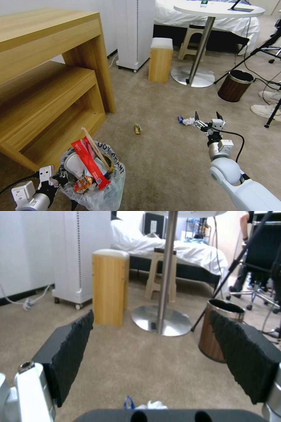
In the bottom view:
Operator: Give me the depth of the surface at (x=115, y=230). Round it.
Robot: 219 cm.
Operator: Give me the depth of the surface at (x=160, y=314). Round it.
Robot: 124 cm.
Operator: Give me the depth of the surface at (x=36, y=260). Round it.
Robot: 146 cm.
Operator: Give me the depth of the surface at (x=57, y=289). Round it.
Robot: 133 cm.
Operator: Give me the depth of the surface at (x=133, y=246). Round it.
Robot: 214 cm.
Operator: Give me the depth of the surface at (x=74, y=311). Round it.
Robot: 129 cm.
